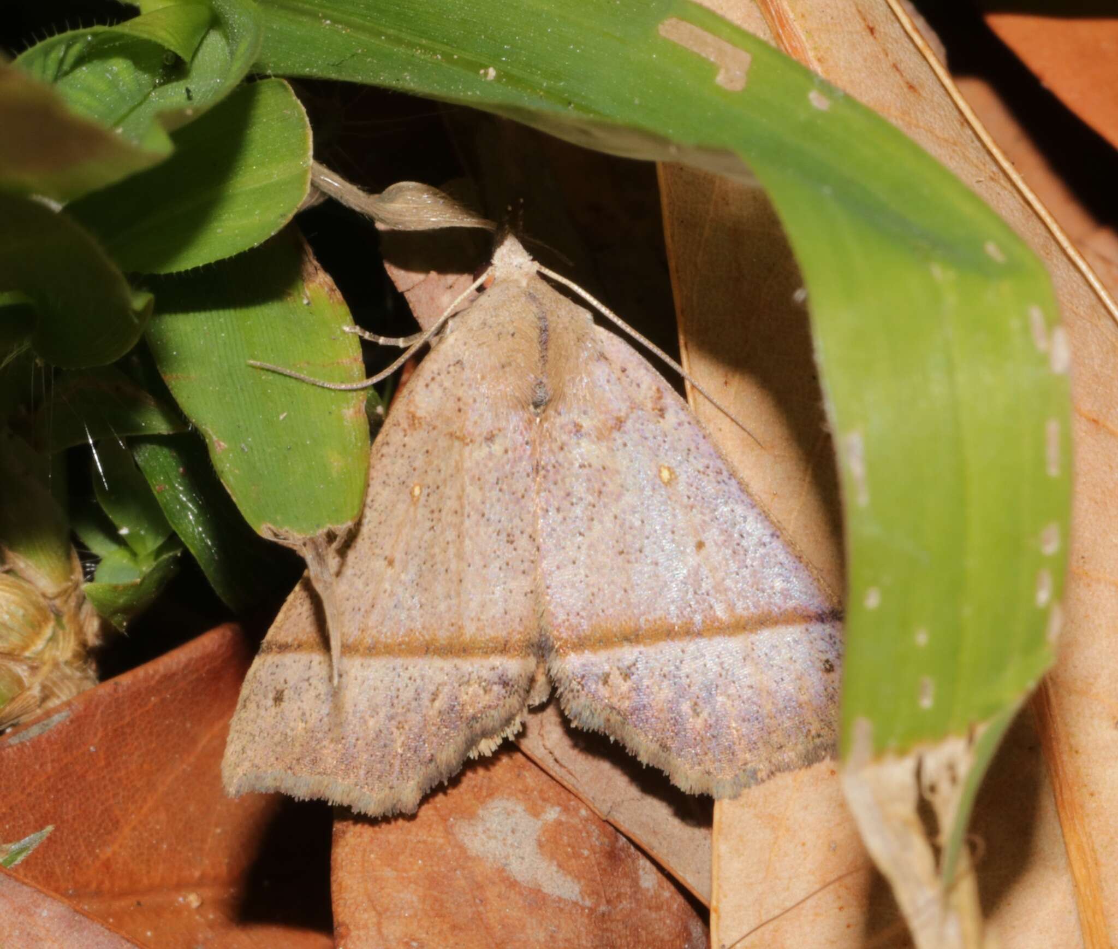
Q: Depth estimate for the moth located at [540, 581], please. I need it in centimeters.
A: ~7.2 cm
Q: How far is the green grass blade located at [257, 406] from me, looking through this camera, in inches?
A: ~2.5 in
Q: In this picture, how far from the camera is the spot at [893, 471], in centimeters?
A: ~4.9 cm
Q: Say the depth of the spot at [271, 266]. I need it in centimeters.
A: ~6.6 cm
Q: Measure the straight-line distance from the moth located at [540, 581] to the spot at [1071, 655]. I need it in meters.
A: ~0.028 m
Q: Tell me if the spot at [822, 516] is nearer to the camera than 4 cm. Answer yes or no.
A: no
